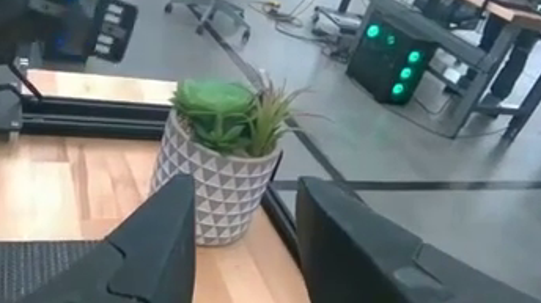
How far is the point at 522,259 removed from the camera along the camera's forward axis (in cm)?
248.3

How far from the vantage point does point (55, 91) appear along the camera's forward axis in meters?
0.711

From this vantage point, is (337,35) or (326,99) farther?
(337,35)

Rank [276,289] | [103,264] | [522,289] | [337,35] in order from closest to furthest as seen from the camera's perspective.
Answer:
[103,264] → [276,289] → [522,289] → [337,35]

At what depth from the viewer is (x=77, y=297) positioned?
0.189ft

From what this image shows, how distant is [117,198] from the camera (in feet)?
1.922

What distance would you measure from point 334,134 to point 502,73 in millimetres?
1532

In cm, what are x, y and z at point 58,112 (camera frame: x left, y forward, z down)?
(29.0, 66.2, -5.3)

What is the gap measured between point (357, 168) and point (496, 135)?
1527 millimetres

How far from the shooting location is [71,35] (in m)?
0.423

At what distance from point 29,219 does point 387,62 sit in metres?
3.358

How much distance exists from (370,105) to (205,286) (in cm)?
310.9

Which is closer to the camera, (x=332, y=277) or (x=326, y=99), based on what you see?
(x=332, y=277)

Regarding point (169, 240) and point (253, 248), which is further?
point (253, 248)

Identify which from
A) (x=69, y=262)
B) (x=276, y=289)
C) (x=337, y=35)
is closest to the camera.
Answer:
(x=69, y=262)

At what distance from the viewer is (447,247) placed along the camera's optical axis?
2.351 meters

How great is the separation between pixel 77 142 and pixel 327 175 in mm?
1980

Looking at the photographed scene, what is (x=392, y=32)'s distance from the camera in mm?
3590

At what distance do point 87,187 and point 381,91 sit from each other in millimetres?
3254

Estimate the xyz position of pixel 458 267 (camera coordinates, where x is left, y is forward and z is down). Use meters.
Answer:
(-0.024, 0.072, 0.015)

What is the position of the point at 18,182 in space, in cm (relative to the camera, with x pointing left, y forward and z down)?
(28.7, 54.5, 3.7)

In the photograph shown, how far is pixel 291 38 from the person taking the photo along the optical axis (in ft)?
13.675

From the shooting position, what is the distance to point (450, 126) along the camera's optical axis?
11.476 ft
